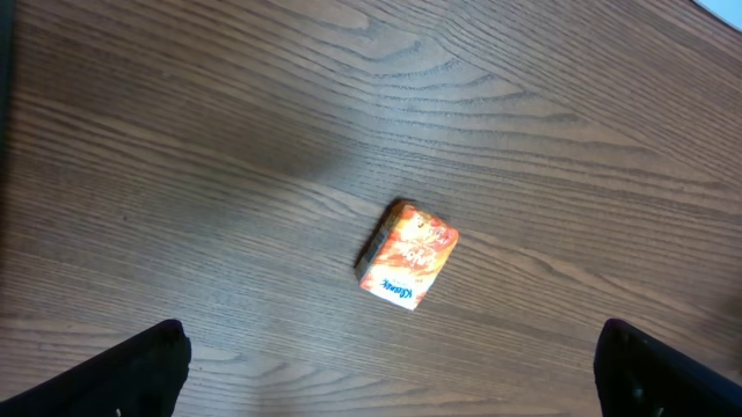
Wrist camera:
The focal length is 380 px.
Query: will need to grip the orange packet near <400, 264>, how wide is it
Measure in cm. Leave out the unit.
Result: 5.7
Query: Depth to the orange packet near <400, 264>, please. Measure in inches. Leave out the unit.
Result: 11.3
